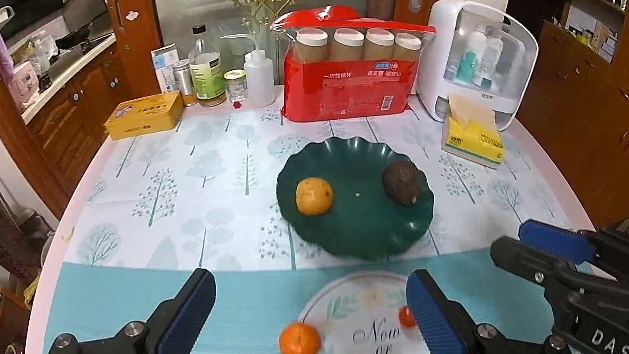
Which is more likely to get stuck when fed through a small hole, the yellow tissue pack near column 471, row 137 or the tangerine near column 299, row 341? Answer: The yellow tissue pack
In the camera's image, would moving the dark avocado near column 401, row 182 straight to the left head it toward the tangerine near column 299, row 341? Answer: Yes
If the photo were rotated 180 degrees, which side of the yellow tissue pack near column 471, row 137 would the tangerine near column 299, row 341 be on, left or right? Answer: Right
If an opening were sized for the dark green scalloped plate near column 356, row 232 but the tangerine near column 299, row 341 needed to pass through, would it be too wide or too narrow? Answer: Too wide
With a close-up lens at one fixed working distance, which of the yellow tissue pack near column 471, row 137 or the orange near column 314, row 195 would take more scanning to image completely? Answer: The yellow tissue pack
